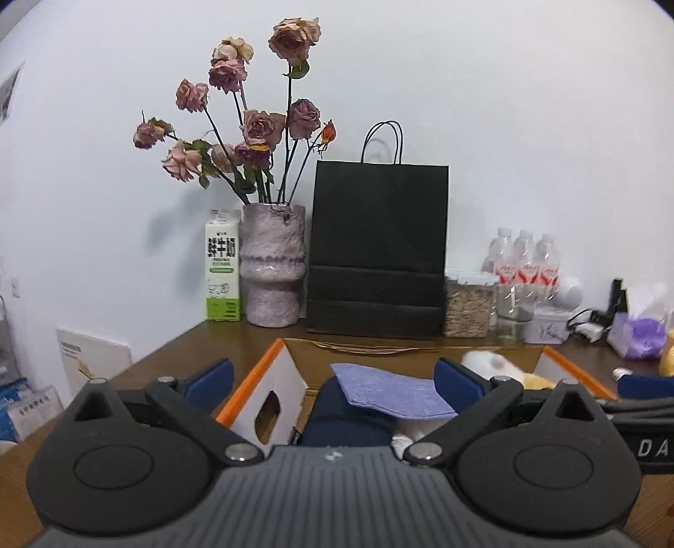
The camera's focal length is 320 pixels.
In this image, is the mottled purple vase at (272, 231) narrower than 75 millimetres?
Nope
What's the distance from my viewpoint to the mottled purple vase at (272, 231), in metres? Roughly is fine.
0.57 metres
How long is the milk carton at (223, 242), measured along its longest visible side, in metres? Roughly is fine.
0.23 metres
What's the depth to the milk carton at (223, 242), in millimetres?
611 millimetres
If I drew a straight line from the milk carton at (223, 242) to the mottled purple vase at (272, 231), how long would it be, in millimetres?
120 millimetres
